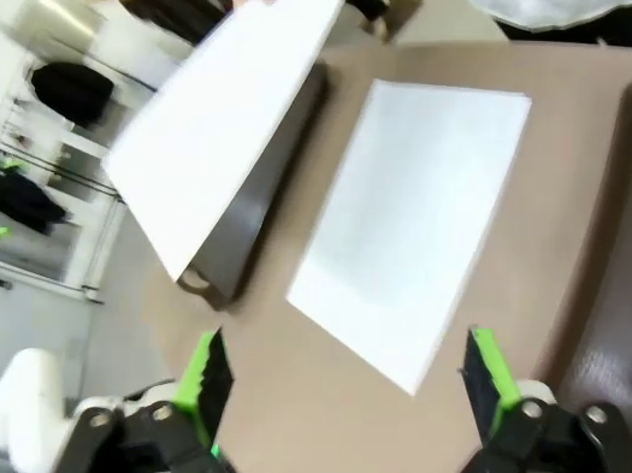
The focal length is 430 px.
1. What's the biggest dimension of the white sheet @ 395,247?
Around 29.8 cm, longest side.
